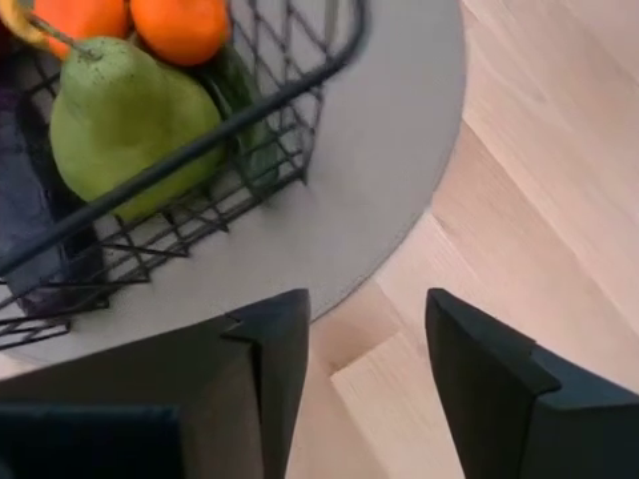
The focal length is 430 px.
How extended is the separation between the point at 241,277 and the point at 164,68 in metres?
0.114

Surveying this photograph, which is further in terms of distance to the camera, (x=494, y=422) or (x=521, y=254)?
(x=521, y=254)

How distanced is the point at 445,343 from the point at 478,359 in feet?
0.047

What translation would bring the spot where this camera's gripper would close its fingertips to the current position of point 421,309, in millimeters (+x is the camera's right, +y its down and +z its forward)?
(42, 18, 121)

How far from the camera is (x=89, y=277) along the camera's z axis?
230 millimetres

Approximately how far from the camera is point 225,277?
0.246 m

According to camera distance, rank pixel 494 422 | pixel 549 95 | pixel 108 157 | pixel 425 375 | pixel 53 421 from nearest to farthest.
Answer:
pixel 53 421, pixel 494 422, pixel 108 157, pixel 425 375, pixel 549 95

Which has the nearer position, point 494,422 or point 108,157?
point 494,422

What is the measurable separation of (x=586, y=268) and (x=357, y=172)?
5.27 inches

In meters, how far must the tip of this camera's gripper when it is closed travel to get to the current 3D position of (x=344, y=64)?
0.081

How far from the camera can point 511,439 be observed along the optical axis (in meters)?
0.066

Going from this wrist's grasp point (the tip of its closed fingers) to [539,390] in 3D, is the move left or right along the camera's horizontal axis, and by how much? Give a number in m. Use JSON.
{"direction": "right", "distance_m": 0.019}

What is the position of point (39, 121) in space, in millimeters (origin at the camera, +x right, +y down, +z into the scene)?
(-173, -73, 267)

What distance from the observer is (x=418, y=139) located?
0.828ft

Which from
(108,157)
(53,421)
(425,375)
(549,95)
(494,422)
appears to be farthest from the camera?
(549,95)

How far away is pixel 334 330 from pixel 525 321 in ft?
0.327

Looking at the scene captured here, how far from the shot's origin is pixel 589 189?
0.235 meters

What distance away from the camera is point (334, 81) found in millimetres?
267

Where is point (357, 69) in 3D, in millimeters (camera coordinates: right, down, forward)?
(24, -105, 267)

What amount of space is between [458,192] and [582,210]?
67mm

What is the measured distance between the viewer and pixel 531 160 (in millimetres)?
242

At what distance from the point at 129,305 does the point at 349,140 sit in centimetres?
15.9

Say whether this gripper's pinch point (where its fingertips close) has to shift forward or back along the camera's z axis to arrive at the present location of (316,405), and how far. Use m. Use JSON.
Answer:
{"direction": "forward", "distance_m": 0.116}

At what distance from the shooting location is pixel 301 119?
259 mm

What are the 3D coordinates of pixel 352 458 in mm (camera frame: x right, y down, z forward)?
(17, 111, 217)

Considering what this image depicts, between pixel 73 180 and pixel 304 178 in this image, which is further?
pixel 304 178

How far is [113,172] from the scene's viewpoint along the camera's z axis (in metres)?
0.198
